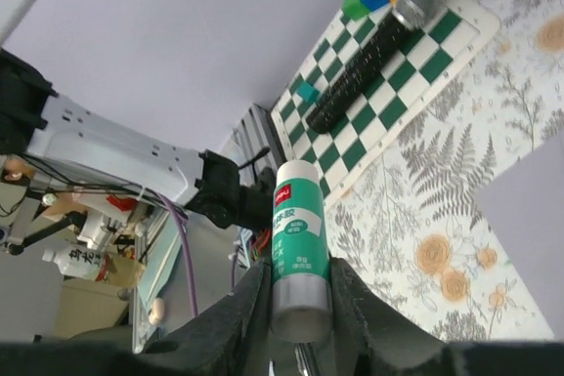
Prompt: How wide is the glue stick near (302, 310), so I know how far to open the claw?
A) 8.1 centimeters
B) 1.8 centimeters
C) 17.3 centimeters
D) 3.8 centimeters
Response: B

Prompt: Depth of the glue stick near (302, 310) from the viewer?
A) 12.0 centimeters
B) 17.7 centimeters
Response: A

